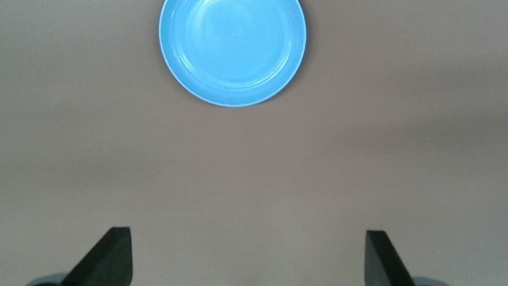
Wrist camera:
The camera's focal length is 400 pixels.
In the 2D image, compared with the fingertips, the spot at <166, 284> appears lower.
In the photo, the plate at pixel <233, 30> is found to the left of the gripper.
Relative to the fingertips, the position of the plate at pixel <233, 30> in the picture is higher.
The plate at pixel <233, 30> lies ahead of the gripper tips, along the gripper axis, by 0.403 metres.
